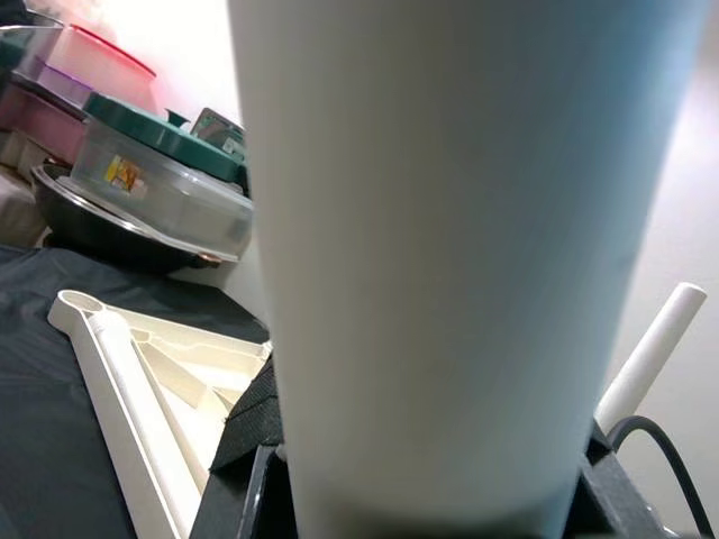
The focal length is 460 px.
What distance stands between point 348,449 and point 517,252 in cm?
3.4

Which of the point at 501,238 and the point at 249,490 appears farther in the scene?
the point at 249,490

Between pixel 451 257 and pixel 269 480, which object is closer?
pixel 451 257

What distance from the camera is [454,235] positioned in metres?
0.05

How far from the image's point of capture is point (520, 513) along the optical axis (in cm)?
6.6

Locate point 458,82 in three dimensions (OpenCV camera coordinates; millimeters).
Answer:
(9, -17, 43)

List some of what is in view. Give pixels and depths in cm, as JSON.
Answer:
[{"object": "leg", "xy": [451, 247], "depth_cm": 4.9}]

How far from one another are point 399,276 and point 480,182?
0.044 ft

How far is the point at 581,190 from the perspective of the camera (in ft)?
0.15

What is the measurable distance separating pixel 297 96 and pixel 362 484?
0.05 metres

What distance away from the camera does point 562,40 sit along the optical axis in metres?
0.04

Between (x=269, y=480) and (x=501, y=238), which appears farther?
(x=269, y=480)

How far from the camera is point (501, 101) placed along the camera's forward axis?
4.3 centimetres

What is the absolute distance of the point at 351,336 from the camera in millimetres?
55

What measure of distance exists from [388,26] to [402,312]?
0.097 ft

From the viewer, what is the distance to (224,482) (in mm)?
69

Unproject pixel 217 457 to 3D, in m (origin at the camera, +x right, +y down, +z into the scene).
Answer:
(-0.022, 0.030, 0.071)

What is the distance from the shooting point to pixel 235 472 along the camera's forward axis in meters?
0.07
